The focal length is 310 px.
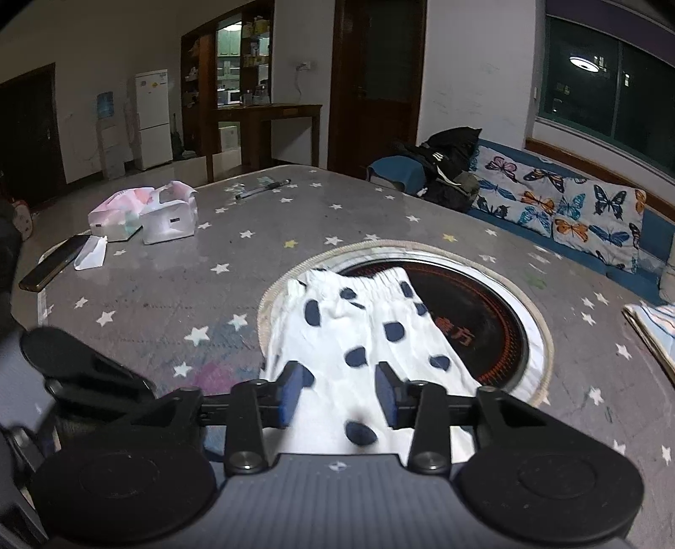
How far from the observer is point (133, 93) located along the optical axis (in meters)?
3.018

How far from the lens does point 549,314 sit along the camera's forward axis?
340mm

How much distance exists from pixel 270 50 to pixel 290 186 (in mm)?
3034

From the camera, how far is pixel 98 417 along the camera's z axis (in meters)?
0.122

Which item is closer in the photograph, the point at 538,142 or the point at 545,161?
the point at 545,161

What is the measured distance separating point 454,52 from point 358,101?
1075 millimetres

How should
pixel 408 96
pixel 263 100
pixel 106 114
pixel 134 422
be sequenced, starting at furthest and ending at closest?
pixel 106 114 → pixel 263 100 → pixel 408 96 → pixel 134 422

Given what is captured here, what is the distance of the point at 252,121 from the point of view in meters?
2.237

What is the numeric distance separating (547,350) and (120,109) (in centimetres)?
524.3

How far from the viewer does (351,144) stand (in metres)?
2.683

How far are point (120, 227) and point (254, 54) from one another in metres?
3.583

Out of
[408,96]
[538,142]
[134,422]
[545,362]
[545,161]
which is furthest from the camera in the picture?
[408,96]

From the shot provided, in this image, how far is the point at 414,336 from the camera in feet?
0.852

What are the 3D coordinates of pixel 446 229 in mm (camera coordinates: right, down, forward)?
(194, -112, 523)

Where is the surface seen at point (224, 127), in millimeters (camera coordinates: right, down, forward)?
(-1747, -2561, 4151)

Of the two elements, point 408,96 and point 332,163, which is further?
point 332,163

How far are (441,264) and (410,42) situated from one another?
8.164 ft

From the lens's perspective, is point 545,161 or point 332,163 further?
point 332,163

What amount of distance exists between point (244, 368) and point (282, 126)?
323.5 centimetres

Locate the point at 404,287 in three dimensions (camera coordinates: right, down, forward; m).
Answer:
(0.066, -0.005, 0.300)

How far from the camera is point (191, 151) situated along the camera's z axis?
166.72 inches

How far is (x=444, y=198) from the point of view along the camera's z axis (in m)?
1.526

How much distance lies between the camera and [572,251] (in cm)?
129.7
